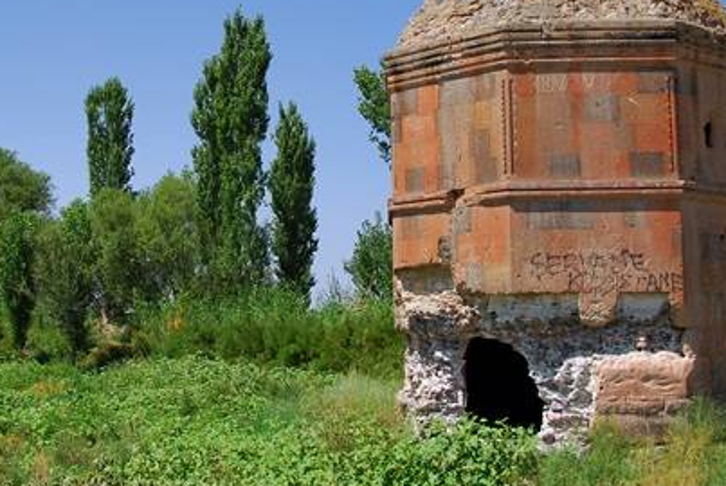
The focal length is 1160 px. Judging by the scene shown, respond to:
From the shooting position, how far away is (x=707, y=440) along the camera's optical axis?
28.2ft

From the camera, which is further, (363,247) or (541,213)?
(363,247)

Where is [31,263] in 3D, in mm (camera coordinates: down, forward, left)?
(513, 27230, 7915)

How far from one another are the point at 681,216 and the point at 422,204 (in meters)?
2.05

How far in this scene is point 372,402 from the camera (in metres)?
11.5

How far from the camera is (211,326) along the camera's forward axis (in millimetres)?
23266

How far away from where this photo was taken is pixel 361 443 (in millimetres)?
9285

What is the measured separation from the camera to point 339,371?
19398mm

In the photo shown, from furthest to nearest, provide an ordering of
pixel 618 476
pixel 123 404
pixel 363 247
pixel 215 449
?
pixel 363 247
pixel 123 404
pixel 215 449
pixel 618 476

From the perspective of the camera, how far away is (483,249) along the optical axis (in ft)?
30.3

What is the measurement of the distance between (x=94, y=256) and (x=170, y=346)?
761 centimetres

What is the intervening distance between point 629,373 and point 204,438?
366 cm

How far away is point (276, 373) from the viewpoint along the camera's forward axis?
18.0 metres

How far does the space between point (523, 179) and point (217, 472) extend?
320 cm

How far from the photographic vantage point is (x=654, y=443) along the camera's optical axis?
348 inches

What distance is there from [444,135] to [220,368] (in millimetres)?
10318

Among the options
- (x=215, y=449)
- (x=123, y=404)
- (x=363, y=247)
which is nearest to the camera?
(x=215, y=449)

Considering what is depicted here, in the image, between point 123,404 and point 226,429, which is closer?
point 226,429

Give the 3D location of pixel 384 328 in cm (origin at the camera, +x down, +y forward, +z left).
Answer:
(142, 1966, -35)

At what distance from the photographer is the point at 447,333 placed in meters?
9.87

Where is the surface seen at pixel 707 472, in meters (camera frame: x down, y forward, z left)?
(1.50, 7.99, -2.24)

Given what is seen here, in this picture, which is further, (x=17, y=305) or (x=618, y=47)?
(x=17, y=305)

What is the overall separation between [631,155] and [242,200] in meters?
18.9
